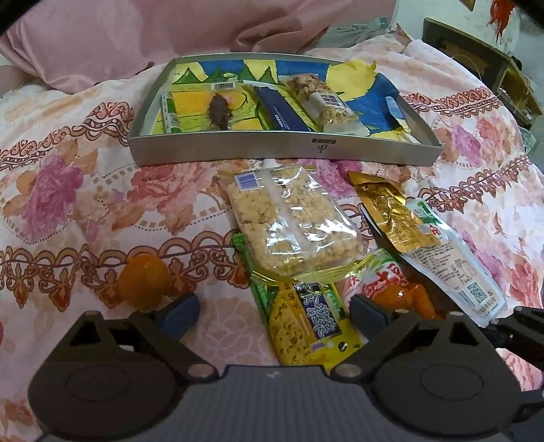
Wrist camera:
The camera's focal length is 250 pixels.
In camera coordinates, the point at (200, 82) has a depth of 33.5 cm.
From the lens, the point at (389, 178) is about 25.9 cm away.
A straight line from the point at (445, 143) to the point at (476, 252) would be 19.5 cm long.
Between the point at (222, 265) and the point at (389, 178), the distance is 20.6 cm.
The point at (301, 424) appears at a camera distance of 4.1 cm.
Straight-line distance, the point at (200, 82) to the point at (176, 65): 6.7 cm.
